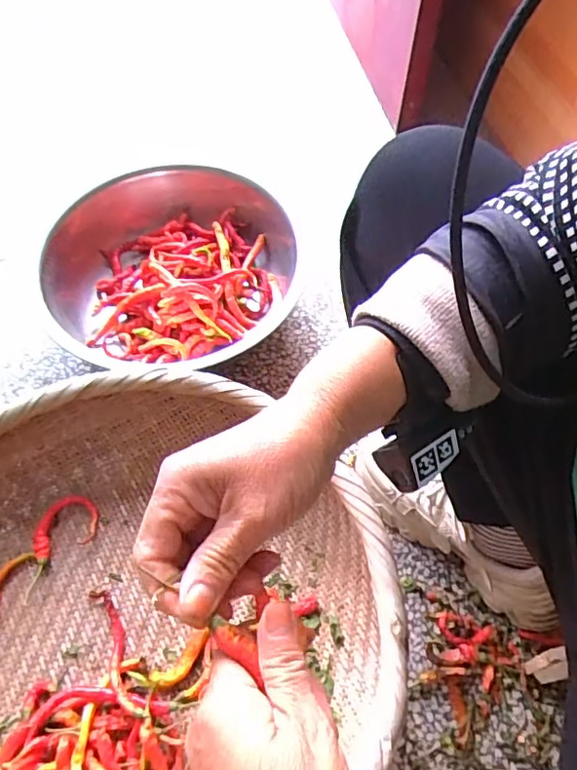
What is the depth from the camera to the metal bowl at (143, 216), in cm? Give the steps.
Edge pixels: (38, 266), (298, 266)
Physical span parallel to the image plane ≈ 38.0 cm
Span in the image = 298 − 38 = 260 px
Focal length ≈ 540 px
Distance = focal length × physical span / span in the image = 540 × 38.0 / 260 = 78.9 cm
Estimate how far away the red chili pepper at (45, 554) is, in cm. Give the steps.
Edge pixels: (85, 497), (25, 601)
Physical span parallel to the image plane ≈ 14.0 cm
Span in the image = √((85 − 25)² + (601 − 497)²) = 120 px
Distance = focal length × physical span / span in the image = 540 × 14.0 / 120 = 63.0 cm
